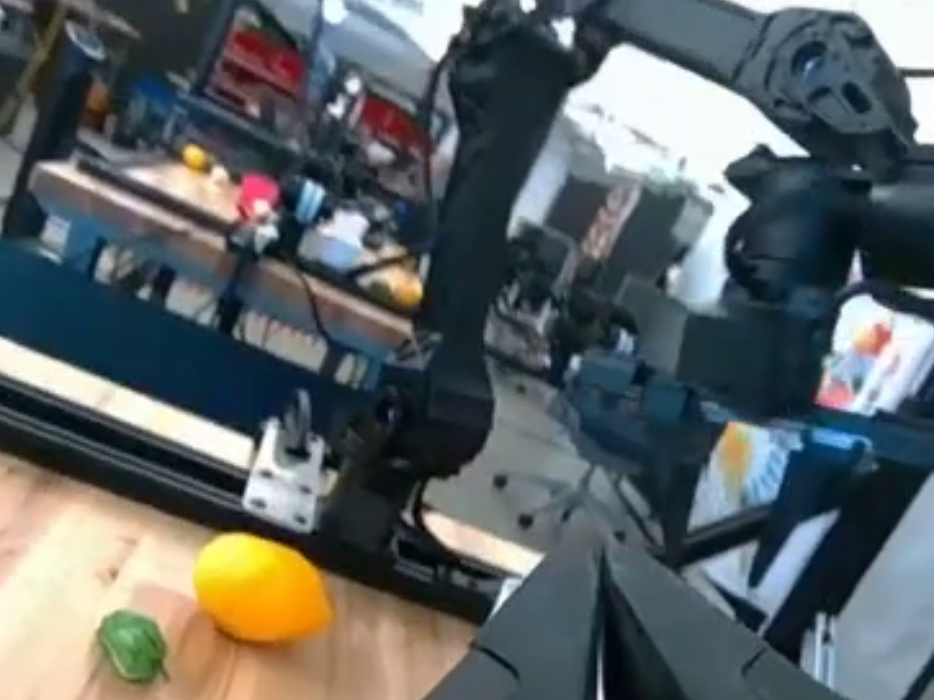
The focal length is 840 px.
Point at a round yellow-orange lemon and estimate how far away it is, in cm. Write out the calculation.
Location: (261, 590)
Edges: (196, 588), (325, 588)
Size in the image = 325 - 196 = 129 px
Actual size ≈ 6.9 cm
Depth = focal length × actual size / size in the image = 840 × 6.9 / 129 = 44.9 cm
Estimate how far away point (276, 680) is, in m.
0.455
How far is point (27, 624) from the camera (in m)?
0.402
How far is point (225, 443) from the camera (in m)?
0.685
